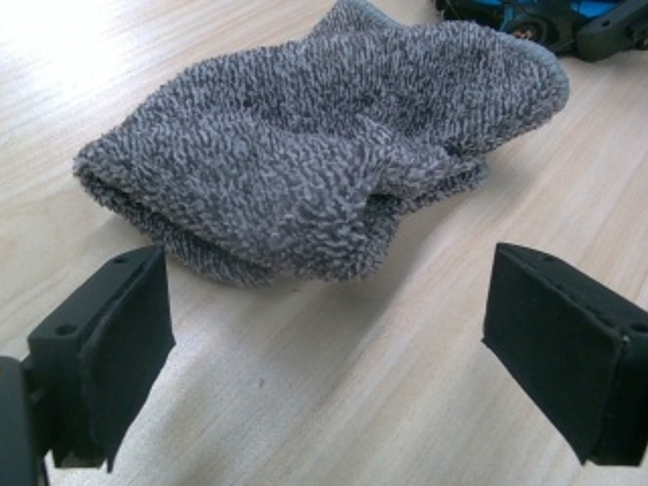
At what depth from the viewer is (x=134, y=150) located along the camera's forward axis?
0.116m

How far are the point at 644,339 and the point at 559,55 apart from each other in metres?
0.222

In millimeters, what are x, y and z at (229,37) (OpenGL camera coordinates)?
(-46, 100, -209)

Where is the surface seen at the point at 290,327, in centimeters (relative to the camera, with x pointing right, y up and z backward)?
(-1.1, -2.7, -14.1)

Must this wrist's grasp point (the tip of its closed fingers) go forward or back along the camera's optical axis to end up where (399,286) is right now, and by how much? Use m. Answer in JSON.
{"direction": "forward", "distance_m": 0.041}

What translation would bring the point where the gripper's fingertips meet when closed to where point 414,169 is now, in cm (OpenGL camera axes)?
(2.3, 2.7, -0.1)

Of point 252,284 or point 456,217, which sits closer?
point 252,284

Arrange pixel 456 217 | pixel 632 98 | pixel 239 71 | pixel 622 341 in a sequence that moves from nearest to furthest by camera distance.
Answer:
pixel 622 341 < pixel 239 71 < pixel 456 217 < pixel 632 98

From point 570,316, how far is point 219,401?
0.093m

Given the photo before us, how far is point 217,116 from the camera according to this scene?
4.93 inches

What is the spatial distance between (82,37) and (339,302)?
17.0 cm

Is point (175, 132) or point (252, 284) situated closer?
point (175, 132)

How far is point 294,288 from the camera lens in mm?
148

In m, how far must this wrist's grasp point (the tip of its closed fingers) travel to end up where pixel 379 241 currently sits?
0.017

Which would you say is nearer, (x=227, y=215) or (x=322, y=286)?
(x=227, y=215)

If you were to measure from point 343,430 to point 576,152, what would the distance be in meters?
0.161

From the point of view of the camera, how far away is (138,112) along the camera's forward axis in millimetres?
129

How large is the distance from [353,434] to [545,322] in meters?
0.069

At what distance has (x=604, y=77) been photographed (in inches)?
9.36

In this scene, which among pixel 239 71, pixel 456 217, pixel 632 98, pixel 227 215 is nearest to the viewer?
pixel 227 215

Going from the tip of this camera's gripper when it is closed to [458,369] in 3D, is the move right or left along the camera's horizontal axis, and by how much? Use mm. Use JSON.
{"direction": "right", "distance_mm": 43}

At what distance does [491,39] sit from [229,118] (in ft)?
0.306

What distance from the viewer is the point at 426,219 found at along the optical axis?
172 mm

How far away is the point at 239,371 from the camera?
5.15 inches

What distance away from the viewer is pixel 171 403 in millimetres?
123

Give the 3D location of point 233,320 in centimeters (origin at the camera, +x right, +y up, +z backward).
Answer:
(-2.9, -2.5, -13.8)

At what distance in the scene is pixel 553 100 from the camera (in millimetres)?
149
